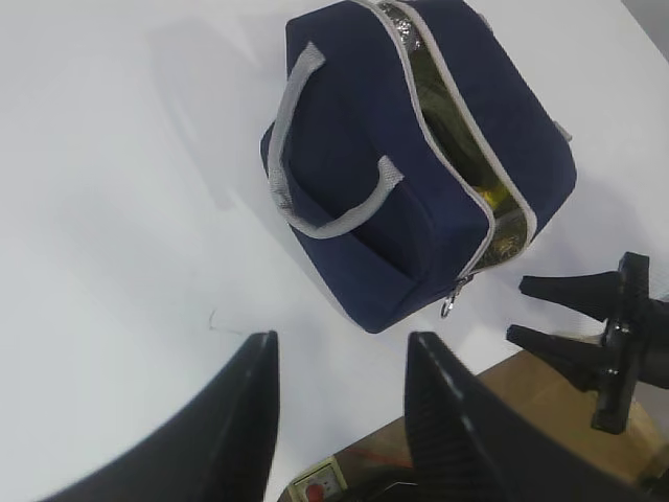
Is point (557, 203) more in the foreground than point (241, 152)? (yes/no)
Yes.
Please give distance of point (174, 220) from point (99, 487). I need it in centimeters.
46.1
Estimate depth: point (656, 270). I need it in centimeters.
62.3
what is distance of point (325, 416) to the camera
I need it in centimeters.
47.0
